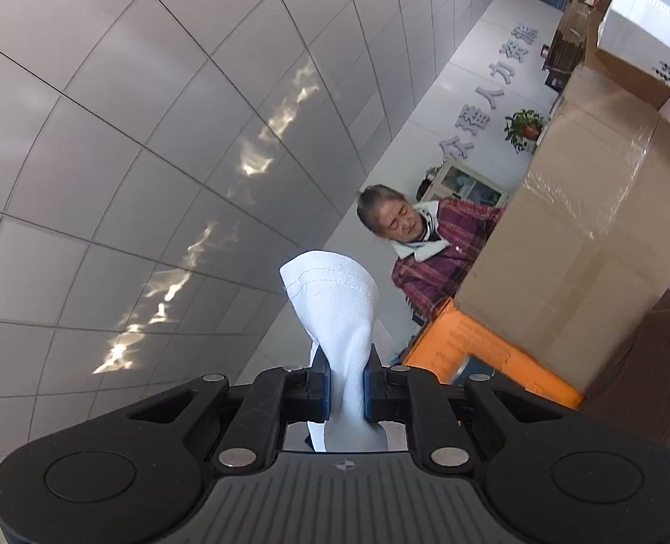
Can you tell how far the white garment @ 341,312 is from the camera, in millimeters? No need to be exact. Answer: 130
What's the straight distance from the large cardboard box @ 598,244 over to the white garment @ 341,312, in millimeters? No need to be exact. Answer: 443
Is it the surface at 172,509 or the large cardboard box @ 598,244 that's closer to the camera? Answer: surface at 172,509
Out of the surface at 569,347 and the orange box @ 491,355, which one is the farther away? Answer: orange box @ 491,355
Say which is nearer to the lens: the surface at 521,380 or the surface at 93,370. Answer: surface at 521,380
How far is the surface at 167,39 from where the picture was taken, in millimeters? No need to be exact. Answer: 1395
